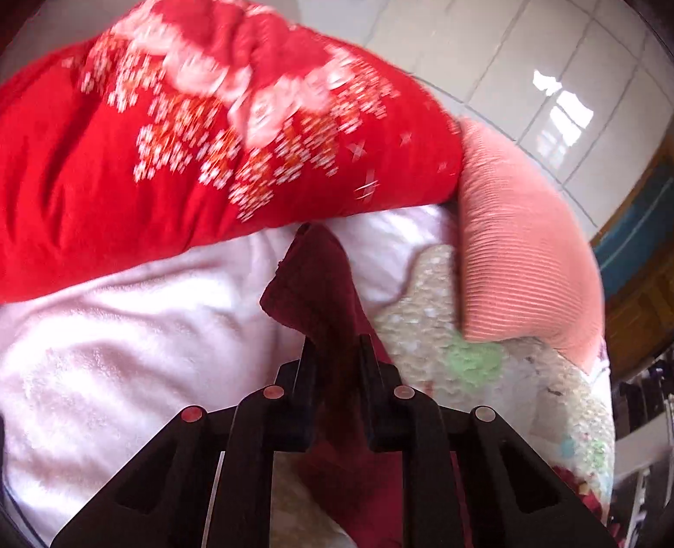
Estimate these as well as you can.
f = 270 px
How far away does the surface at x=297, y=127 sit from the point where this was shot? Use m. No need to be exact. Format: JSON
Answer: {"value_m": 0.16}
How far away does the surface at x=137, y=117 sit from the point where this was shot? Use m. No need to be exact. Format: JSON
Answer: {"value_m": 0.09}
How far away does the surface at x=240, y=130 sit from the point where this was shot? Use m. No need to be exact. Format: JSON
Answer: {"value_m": 0.13}
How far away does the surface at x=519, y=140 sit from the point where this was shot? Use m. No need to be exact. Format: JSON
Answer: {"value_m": 1.26}
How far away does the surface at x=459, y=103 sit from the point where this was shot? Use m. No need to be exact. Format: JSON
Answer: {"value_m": 1.39}
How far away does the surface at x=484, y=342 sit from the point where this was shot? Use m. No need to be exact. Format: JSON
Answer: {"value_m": 0.28}
